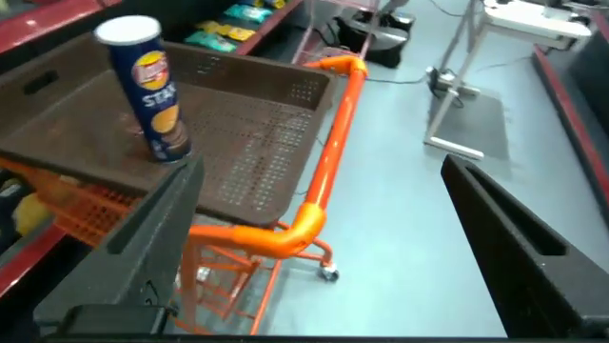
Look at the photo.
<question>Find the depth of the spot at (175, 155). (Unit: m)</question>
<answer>About 0.502m.</answer>
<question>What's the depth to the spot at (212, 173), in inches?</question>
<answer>About 19.4in.</answer>
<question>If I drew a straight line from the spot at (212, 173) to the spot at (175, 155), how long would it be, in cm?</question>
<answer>About 7.0cm.</answer>
